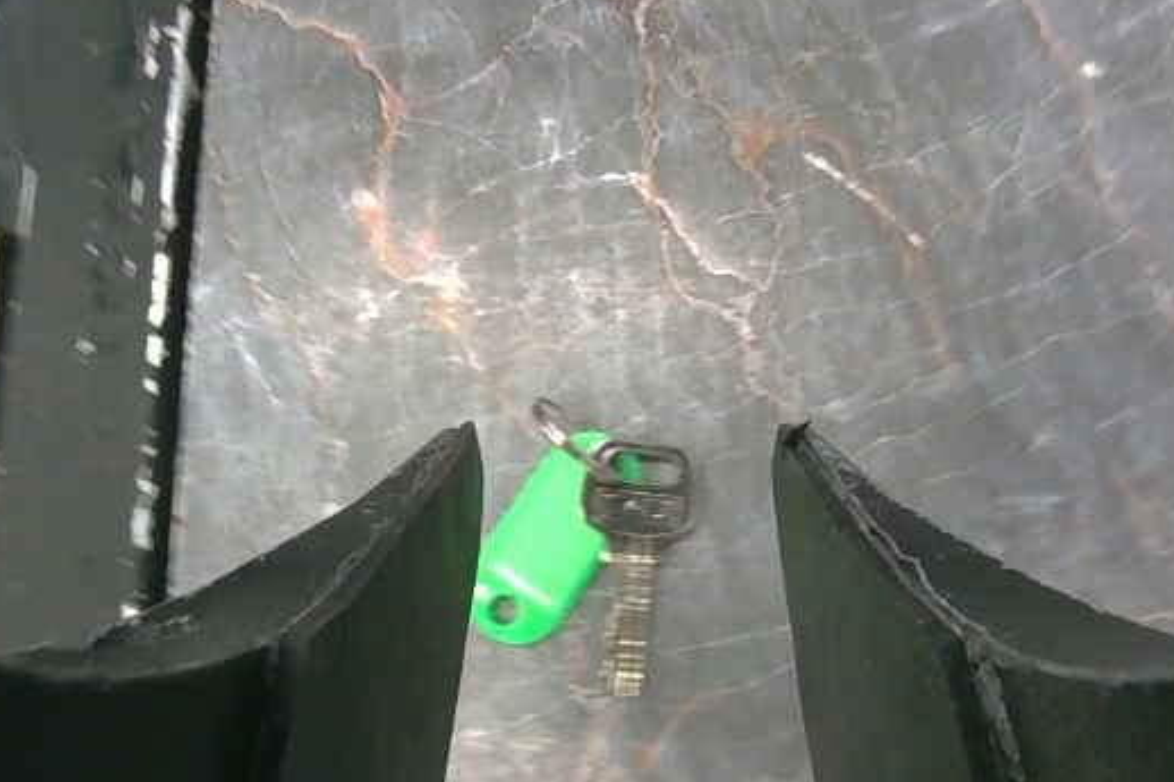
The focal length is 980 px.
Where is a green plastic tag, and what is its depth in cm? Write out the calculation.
Position in the image: (545, 547)
Edge pixels: (487, 635), (582, 497)
Apparent size = sqrt((582 - 487)^2 + (635 - 497)^2) = 168 px
Physical size: about 3.5 cm
Depth = focal length * physical size / apparent size = 980 * 3.5 / 168 = 20.4 cm
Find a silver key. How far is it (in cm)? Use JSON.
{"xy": [637, 513], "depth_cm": 20.7}
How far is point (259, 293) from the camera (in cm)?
23.0
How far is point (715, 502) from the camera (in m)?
0.21
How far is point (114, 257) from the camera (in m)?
0.24
